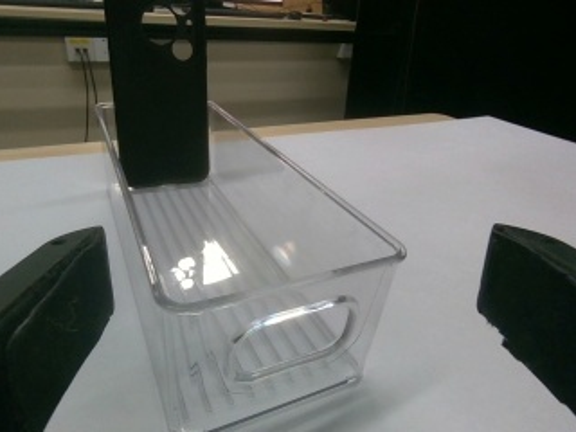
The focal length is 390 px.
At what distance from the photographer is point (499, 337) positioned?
23.4 cm

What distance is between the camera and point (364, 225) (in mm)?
179

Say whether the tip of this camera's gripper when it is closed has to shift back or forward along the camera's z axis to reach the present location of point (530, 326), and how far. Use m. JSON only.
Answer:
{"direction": "back", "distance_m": 0.031}

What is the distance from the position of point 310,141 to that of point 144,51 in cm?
24.9

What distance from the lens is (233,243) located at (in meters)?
0.283

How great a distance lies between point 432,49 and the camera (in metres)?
1.448

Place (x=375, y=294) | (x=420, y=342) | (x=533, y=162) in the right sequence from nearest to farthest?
(x=375, y=294), (x=420, y=342), (x=533, y=162)

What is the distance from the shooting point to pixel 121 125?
31.6 cm

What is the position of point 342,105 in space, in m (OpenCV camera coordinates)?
(0.287, -0.588, 2.099)

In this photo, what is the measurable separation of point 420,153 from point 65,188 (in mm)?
405

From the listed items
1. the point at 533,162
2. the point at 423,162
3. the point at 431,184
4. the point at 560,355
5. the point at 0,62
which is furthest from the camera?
the point at 0,62

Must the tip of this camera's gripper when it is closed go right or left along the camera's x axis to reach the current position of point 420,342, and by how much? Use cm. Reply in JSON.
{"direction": "right", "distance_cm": 7.1}

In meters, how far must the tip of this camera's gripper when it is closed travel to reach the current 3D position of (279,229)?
0.144

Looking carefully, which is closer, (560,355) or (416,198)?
(560,355)

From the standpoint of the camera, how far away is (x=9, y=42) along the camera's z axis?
3.770 ft

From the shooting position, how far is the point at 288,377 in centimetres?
16.6

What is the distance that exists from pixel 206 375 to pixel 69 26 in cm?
142.7

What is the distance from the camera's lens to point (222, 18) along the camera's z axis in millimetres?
1383

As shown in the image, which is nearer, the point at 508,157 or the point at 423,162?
the point at 423,162

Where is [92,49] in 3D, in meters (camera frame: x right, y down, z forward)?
(-0.672, -0.574, 1.280)

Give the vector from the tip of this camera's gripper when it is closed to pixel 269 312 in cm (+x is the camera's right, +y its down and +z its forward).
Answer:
(-0.8, 2.8, 2.5)

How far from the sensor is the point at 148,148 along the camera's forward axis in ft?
1.092

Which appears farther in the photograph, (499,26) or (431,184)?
(499,26)

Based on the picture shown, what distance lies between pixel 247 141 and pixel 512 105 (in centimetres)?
120.2

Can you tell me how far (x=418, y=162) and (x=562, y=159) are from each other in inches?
8.38

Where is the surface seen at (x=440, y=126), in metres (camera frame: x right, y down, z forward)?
(0.236, -0.139, 0.628)

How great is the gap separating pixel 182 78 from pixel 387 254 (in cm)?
24.3
